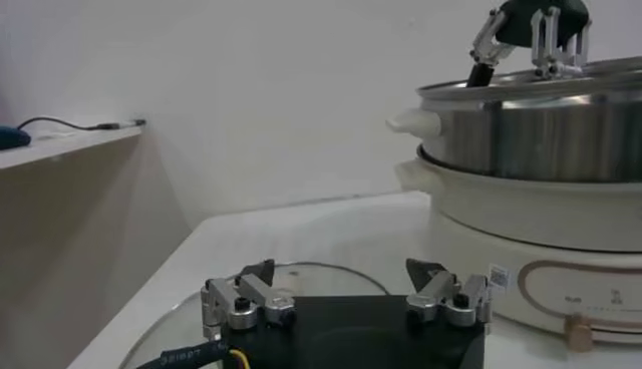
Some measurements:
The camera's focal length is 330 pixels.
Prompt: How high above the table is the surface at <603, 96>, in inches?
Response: Roughly 8.1 inches

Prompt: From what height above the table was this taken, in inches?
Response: Roughly 9.4 inches

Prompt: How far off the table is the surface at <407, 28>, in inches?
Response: Roughly 12.4 inches

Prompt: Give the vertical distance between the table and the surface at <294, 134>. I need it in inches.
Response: Roughly 5.9 inches

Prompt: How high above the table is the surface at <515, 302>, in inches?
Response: Roughly 1.3 inches

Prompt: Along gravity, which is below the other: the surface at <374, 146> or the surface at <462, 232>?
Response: The surface at <462, 232>

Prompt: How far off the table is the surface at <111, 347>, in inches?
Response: Roughly 0.0 inches

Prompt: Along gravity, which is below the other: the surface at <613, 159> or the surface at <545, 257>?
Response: The surface at <545, 257>

